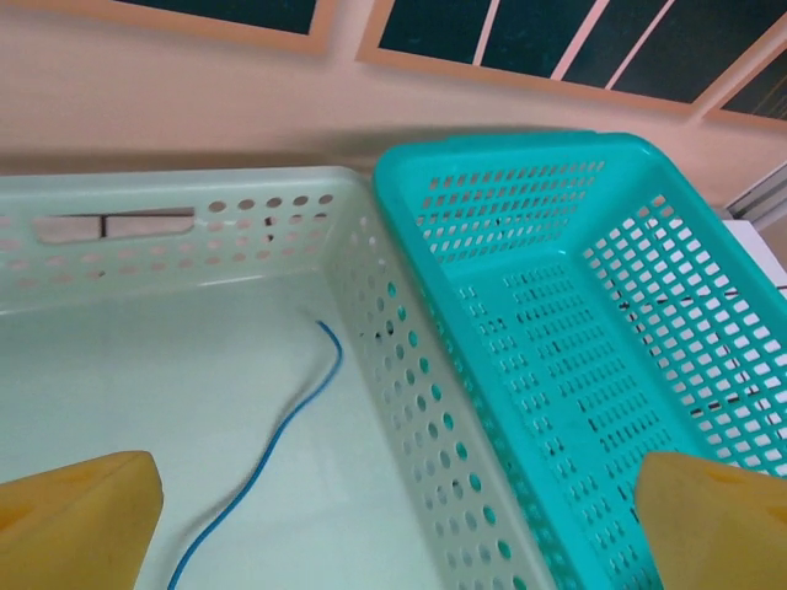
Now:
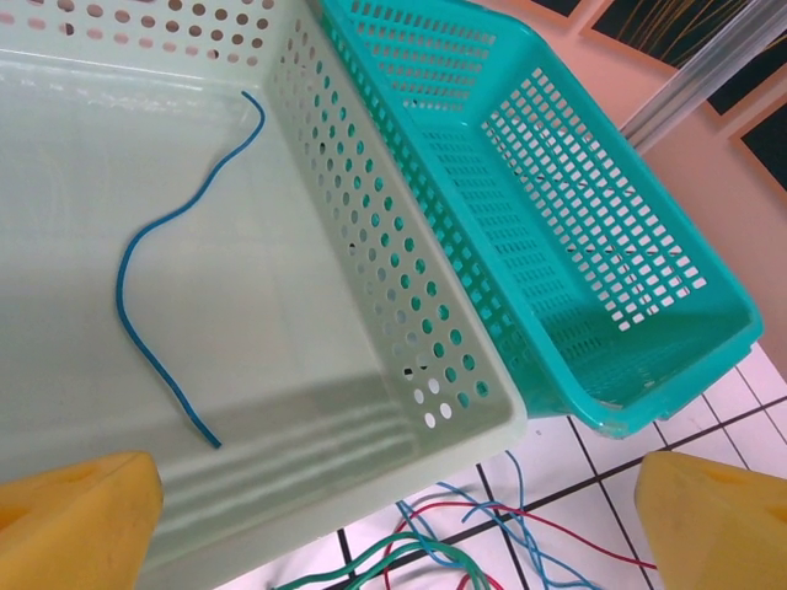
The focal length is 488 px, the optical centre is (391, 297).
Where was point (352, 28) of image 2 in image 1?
[435, 267]
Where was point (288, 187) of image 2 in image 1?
[357, 419]
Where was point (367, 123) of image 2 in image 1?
[458, 401]
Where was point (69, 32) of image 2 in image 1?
[99, 275]
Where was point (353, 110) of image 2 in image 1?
[439, 371]
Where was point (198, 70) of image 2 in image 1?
[249, 270]
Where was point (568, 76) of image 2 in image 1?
[703, 211]
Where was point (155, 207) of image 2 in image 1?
[200, 501]
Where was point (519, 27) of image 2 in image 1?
[636, 148]
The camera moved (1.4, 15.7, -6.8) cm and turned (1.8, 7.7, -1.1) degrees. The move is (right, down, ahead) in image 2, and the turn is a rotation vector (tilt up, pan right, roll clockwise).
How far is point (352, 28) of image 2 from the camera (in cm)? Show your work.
Match in image 1: (435, 267)
Lens distortion: small
With the camera's turn undone = (435, 267) rotated by (-1.8, -7.7, 1.1) degrees = (370, 283)
Shift in y = 283 - 28 = 255 px
Pixels from centre = 283 - 297 = -14 px
Depth = (focal length × move down - pixels from centre × move ahead) / shift = (488 × 15.7 - (-14) × (-6.8)) / 255 = (7661.6 - 95.2) / 255 = 7566.4 / 255 = 29.7 cm
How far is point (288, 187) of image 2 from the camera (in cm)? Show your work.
Match in image 1: (357, 419)
Lens distortion: small
With the camera's turn undone = (357, 419) rotated by (-1.8, -7.7, 1.1) degrees = (287, 437)
Shift in y = 437 - 187 = 250 px
Pixels from centre = 437 - 297 = 140 px
Depth = (focal length × move down - pixels from centre × move ahead) / shift = (488 × 15.7 - 140 × (-6.8)) / 250 = (7661.6 - (-952)) / 250 = 8613.6 / 250 = 34.5 cm
